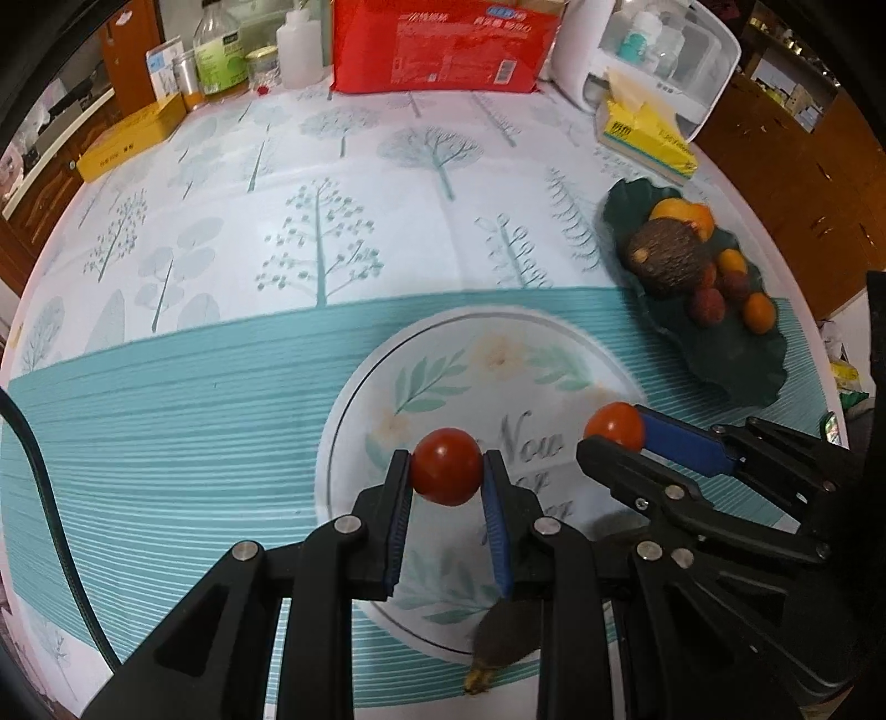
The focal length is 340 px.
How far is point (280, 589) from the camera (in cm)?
6.5
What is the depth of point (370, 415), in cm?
16.8
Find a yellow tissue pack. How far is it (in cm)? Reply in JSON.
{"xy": [632, 126], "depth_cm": 27.4}
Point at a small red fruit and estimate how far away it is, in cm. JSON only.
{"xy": [447, 458], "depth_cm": 10.9}
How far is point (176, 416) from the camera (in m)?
0.151
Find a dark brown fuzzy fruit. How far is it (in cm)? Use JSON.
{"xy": [665, 253], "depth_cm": 17.7}
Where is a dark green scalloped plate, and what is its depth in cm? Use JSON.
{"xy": [733, 358], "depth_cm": 21.0}
